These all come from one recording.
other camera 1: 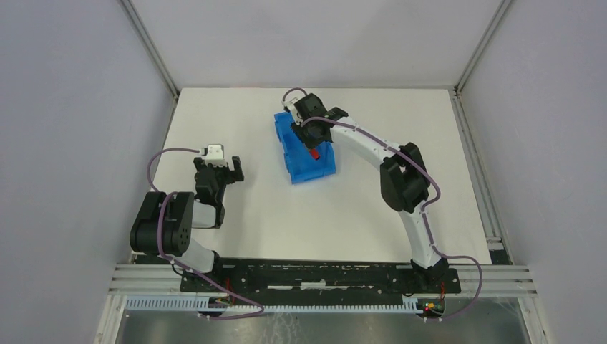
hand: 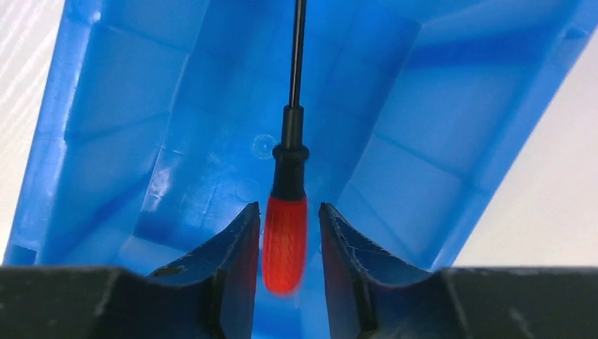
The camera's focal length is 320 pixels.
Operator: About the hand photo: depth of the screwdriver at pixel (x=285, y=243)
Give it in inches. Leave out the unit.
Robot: 5.7
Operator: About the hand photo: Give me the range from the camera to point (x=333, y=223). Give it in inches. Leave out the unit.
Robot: 4.5
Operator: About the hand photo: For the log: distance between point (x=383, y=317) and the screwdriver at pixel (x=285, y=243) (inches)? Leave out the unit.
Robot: 3.8
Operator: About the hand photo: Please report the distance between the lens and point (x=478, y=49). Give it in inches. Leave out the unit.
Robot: 5.7
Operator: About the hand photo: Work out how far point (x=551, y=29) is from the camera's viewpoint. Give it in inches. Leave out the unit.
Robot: 4.4
